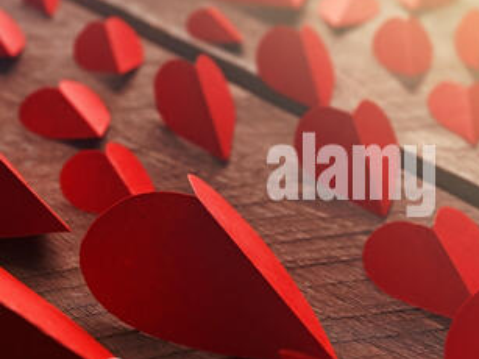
The physical length of the paper heart @ 197,277 comes to roughly 3 in.
